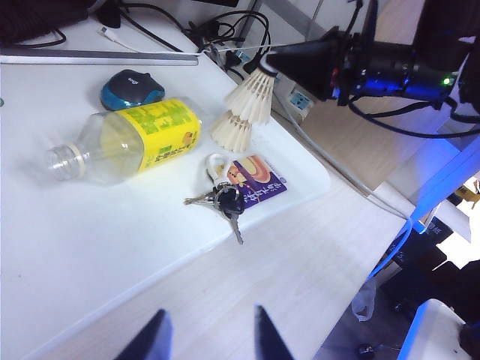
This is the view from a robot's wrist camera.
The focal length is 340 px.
How far to the left or right of where the gripper is pointing is the bottle?
(A) 10.6cm to the right
(B) 10.6cm to the left
Answer:
(B) 10.6cm to the left
Would the bottle remain out ahead of the end effector after it moves 10cm forward?
(A) No
(B) Yes
Answer:
(B) Yes
